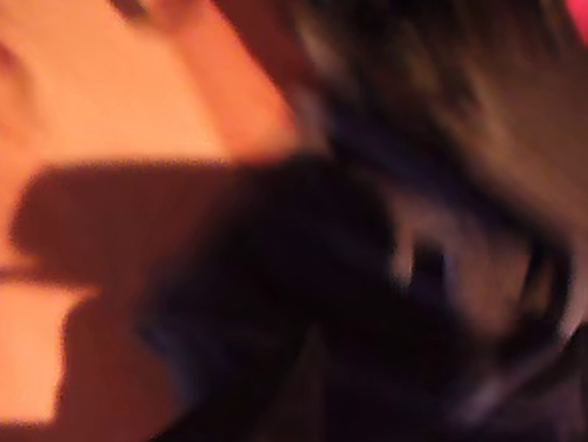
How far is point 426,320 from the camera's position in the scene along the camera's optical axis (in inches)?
10.15

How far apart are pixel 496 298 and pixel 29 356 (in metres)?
0.128

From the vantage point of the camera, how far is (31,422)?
0.259m

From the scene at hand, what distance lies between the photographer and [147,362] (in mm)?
261

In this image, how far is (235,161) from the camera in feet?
0.890

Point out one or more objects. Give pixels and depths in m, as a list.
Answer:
- underwear [366,340]: 0.258 m

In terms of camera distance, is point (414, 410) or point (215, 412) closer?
point (215, 412)

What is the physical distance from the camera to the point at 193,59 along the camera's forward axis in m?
0.279

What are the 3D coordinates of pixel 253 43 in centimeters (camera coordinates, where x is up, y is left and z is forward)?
(5.4, 1.2, 27.9)

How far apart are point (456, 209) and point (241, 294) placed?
6.6cm

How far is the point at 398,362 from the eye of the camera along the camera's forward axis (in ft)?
0.840

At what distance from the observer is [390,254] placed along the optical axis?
26.2 cm

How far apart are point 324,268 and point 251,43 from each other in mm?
73

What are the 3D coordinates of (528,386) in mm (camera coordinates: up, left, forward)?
(-47, -65, 252)

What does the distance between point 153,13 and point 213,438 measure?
20.5 cm

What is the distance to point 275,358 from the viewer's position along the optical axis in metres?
0.120

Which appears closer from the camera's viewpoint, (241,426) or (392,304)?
(241,426)
